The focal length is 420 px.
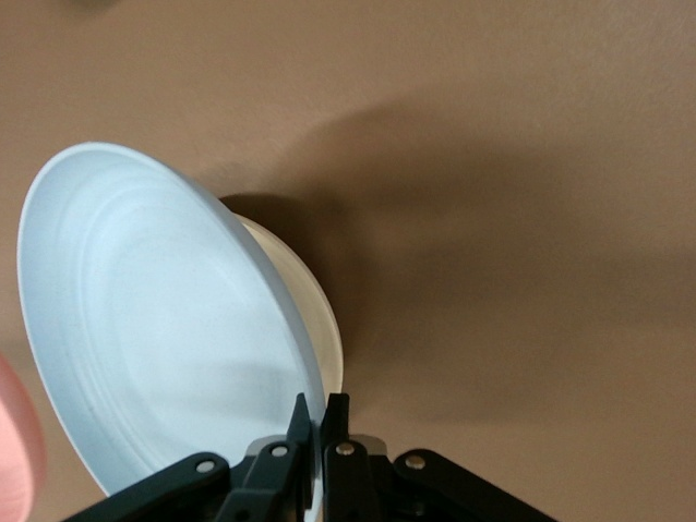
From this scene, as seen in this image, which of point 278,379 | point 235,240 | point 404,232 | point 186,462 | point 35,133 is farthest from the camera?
point 35,133

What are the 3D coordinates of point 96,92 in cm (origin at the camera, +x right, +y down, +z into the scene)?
(-17.9, -12.1, 30.0)

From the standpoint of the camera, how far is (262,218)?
0.924 feet

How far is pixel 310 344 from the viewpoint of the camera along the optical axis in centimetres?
14.7

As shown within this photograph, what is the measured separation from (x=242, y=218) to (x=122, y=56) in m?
0.142

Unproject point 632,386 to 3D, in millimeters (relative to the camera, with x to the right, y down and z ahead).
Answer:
(152, 67, 223)

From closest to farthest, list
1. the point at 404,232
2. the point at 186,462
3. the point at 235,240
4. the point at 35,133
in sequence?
the point at 186,462 → the point at 235,240 → the point at 404,232 → the point at 35,133

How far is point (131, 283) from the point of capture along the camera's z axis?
222mm

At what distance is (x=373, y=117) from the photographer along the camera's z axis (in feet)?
0.773

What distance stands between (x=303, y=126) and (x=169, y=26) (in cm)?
10.9

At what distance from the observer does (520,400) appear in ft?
0.822

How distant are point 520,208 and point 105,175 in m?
0.203

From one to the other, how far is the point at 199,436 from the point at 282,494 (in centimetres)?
15.3

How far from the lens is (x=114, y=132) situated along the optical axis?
0.305 meters

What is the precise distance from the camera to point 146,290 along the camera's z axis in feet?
0.721

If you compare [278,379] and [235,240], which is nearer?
[235,240]

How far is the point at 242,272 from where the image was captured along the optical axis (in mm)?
190

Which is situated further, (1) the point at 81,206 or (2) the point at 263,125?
(2) the point at 263,125

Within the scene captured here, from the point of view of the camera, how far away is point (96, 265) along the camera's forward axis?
0.733ft

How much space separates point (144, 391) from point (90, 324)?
4.8cm

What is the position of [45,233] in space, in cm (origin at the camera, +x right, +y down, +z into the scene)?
(-15.2, -1.4, 21.1)

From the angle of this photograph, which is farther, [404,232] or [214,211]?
[404,232]

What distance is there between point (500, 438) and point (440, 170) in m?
0.171
